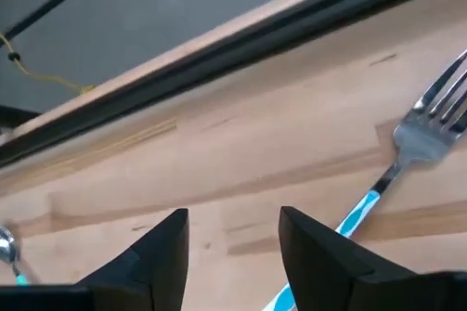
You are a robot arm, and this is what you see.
[request] Is the utensil near (431,128) right of the gripper or left of it?
[reply] Right
[request] Forward gap along the tool axis between gripper tips and the utensil near (431,128) in centimetres?
[reply] 7.5 centimeters
[request] Is the utensil near (431,128) higher or lower than the gripper's aim point in the wrist camera, and by what distance in centimetres?
[reply] Up: 1.6 centimeters
